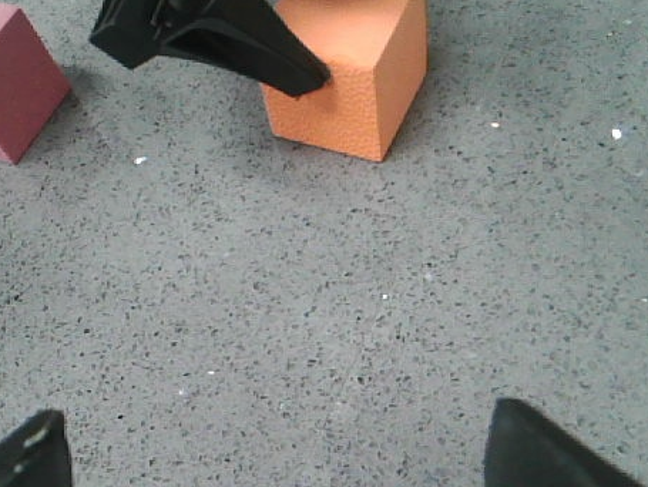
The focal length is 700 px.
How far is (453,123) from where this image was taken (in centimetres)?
35.2

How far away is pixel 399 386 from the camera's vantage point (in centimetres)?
28.2

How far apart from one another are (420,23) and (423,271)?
4.68 inches

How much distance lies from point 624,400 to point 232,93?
244mm

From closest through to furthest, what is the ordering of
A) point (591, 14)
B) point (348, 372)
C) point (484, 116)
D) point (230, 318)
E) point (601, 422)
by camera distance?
1. point (601, 422)
2. point (348, 372)
3. point (230, 318)
4. point (484, 116)
5. point (591, 14)

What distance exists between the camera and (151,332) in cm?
31.1

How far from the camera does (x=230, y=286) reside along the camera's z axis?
0.318 metres

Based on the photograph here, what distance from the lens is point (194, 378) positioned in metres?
0.296

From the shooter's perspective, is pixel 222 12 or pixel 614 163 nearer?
pixel 222 12

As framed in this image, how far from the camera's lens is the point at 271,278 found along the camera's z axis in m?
0.318

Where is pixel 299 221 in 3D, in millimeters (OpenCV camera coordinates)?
(-12, -10, 333)

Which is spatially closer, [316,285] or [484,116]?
[316,285]

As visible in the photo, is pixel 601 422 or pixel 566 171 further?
pixel 566 171

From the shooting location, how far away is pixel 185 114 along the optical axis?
0.381 meters

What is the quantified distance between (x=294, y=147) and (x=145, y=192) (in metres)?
0.079

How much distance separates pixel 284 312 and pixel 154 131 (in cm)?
13.7

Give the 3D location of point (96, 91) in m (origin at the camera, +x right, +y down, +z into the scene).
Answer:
(-0.131, -0.087, 0.401)

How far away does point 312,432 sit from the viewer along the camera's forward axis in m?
0.276

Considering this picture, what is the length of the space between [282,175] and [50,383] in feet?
0.481

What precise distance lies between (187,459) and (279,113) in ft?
0.554

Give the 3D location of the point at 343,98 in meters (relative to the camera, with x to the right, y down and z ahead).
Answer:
(0.009, -0.064, 0.317)

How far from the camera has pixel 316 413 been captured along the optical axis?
28.0 centimetres

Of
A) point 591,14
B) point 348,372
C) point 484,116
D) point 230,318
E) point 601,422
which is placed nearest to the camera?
point 601,422
